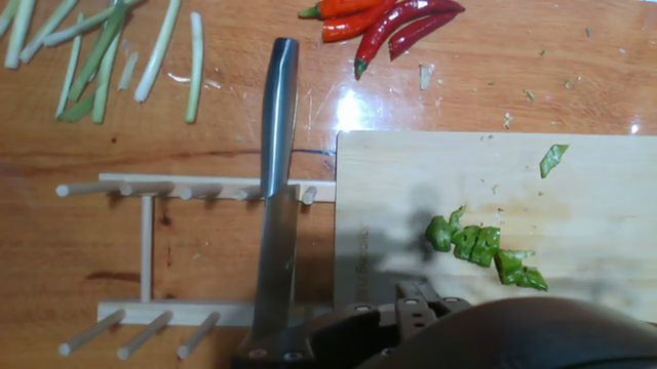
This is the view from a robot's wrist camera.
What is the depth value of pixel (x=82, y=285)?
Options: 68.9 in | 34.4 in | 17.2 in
17.2 in
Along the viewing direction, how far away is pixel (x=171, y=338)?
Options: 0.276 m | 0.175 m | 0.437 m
0.437 m
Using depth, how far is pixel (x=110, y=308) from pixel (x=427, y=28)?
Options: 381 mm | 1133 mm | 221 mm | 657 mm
381 mm
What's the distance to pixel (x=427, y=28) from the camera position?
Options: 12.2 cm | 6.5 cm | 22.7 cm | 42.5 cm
42.5 cm
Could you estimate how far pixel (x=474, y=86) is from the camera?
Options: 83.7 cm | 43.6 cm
43.6 cm
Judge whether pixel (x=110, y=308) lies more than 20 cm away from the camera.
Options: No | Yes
Yes
